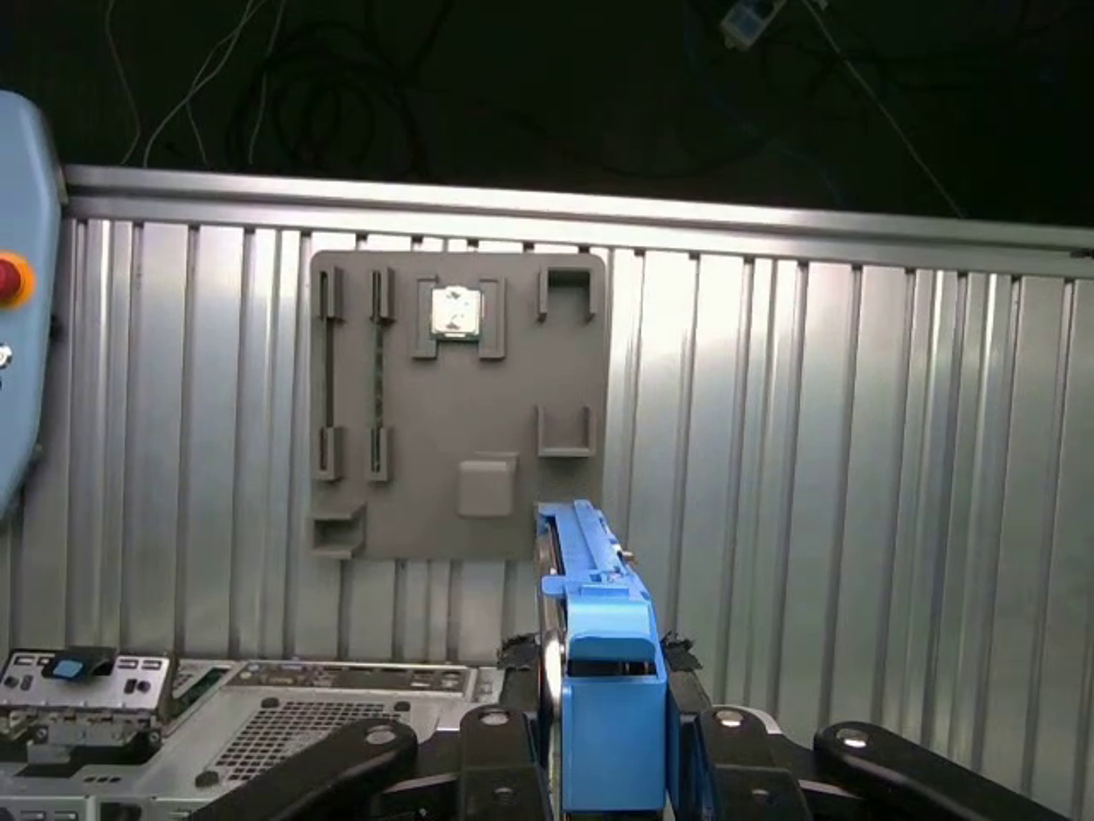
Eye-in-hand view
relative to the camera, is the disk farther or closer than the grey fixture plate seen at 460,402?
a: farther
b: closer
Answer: b
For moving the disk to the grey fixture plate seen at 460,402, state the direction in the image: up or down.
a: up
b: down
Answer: a
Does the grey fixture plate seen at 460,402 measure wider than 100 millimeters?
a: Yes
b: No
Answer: a
